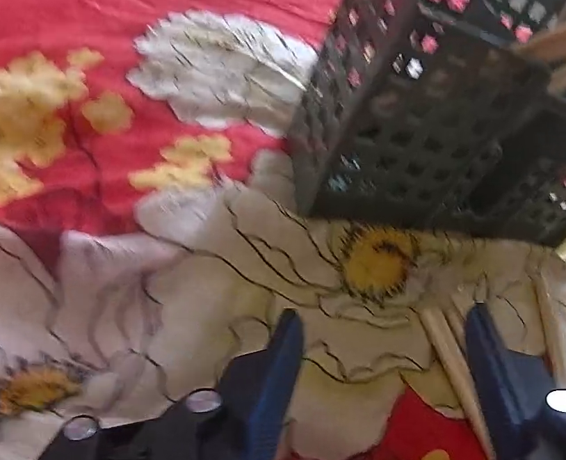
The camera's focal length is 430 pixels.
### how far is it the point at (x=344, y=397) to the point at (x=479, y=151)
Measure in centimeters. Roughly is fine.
11

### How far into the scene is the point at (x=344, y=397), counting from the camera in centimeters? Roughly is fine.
14

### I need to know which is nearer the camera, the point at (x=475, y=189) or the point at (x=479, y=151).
point at (x=479, y=151)

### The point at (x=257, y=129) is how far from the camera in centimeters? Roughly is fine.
21

